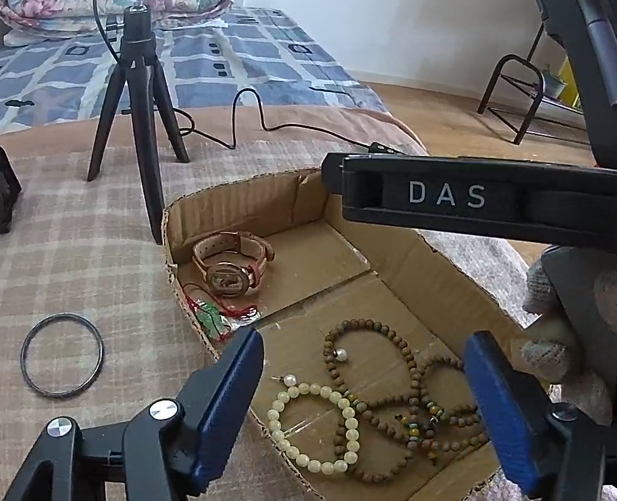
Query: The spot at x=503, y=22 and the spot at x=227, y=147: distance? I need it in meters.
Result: 1.973 m.
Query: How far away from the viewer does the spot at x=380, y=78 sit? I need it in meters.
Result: 1.746 m.
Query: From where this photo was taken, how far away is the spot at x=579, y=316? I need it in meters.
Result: 0.108 m.
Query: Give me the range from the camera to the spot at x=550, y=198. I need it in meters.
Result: 0.080 m.
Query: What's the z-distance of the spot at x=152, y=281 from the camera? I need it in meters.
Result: 0.291 m.
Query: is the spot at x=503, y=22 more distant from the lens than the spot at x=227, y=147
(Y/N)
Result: Y.
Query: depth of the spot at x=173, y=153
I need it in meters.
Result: 0.430 m.
